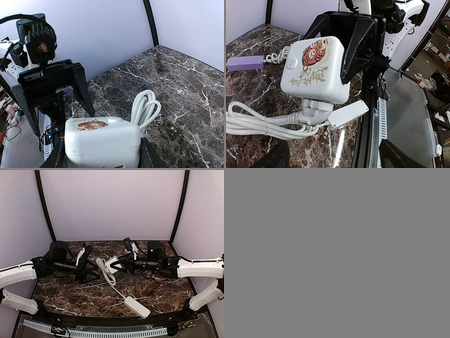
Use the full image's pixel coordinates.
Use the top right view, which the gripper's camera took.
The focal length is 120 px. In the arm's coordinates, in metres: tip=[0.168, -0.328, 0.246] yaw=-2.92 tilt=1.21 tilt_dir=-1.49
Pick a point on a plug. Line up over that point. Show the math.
Plug: pixel (315, 111)
Spot straight below the gripper: (306, 166)
Offset right in the image: about -0.022 m, after correcting for the viewing angle (in raw pixels, the point is right of the landing spot)
Offset up in the image: about 0.036 m
Image right, in the arm's axes = (cos(yaw), sin(yaw)) = (cos(-2.92), sin(-2.92)) = (-0.976, -0.220)
Image up, in the arm's axes = (-sin(yaw), cos(yaw)) = (0.220, -0.976)
Move = offset right * image right + offset up * image up = -0.022 * (-0.976, -0.220) + 0.036 * (0.220, -0.976) = (0.029, -0.030) m
New position = tip + move = (0.168, -0.328) + (0.029, -0.030) = (0.197, -0.358) m
Distance to move = sqrt(0.029^2 + (-0.030)^2) = 0.042 m
Already lined up (within 0.02 m)? 0.042 >= 0.02, so no
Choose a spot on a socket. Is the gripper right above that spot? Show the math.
Socket: pixel (315, 71)
Spot straight below the gripper: (306, 166)
Offset right in the image: about -0.031 m, after correcting for the viewing angle (in raw pixels, the point is right of the landing spot)
Offset up in the image: about 0.051 m
Image right, in the arm's axes = (cos(yaw), sin(yaw)) = (cos(-2.92), sin(-2.92)) = (-0.976, -0.220)
Image up, in the arm's axes = (-sin(yaw), cos(yaw)) = (0.220, -0.976)
Move = offset right * image right + offset up * image up = -0.031 * (-0.976, -0.220) + 0.051 * (0.220, -0.976) = (0.041, -0.043) m
New position = tip + move = (0.168, -0.328) + (0.041, -0.043) = (0.209, -0.371) m
Distance to move = sqrt(0.041^2 + (-0.043)^2) = 0.059 m
Lined up (within 0.02 m)? 0.059 >= 0.02, so no
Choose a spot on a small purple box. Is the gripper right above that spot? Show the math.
Small purple box: pixel (244, 63)
Spot straight below the gripper: (306, 166)
Offset right in the image: about -0.289 m
Offset up in the image: about 0.277 m
Image right, in the arm's axes = (cos(yaw), sin(yaw)) = (cos(-2.92), sin(-2.92)) = (-0.976, -0.220)
Image up, in the arm's axes = (-sin(yaw), cos(yaw)) = (0.220, -0.976)
Move = offset right * image right + offset up * image up = -0.289 * (-0.976, -0.220) + 0.277 * (0.220, -0.976) = (0.343, -0.207) m
New position = tip + move = (0.168, -0.328) + (0.343, -0.207) = (0.511, -0.535) m
Distance to move = sqrt(0.343^2 + (-0.207)^2) = 0.401 m
Lined up (within 0.02 m)? 0.401 >= 0.02, so no
